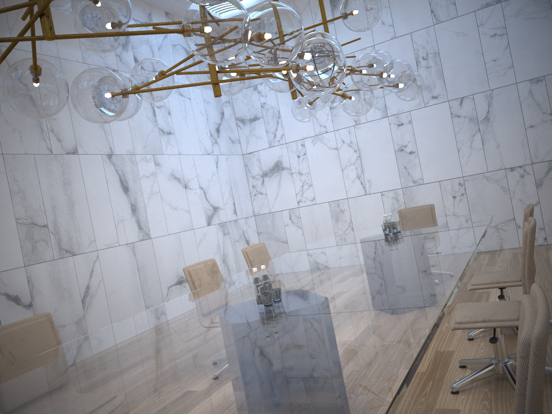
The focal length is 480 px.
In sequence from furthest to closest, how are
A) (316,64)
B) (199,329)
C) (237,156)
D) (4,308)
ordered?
1. (237,156)
2. (4,308)
3. (199,329)
4. (316,64)

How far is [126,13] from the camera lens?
2.37 meters

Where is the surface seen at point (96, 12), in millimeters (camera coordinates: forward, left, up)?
(2274, 852, 924)

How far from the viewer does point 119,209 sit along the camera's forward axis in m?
6.54

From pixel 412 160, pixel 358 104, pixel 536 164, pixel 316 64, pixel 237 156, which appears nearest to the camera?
pixel 316 64

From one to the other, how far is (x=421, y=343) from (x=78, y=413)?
117 centimetres

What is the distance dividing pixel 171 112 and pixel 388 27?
3.92 metres

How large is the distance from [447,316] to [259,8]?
12.0 ft

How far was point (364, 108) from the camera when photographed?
12.6ft

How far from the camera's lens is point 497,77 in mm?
7377

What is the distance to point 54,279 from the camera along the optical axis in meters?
5.50

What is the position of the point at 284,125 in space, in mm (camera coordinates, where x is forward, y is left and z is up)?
(9132, -160, 1560)

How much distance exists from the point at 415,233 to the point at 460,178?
3404 mm

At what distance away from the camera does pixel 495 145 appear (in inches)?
295

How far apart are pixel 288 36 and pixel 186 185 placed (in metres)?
6.04

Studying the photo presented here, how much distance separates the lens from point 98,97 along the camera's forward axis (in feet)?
7.68

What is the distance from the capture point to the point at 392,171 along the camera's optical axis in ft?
27.1

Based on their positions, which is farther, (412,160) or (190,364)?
(412,160)

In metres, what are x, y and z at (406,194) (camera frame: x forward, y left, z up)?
(8.19, -2.23, 0.21)

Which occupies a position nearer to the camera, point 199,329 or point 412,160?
point 199,329

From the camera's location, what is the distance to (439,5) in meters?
7.67

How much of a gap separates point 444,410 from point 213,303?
1547mm

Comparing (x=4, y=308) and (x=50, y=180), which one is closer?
(x=4, y=308)
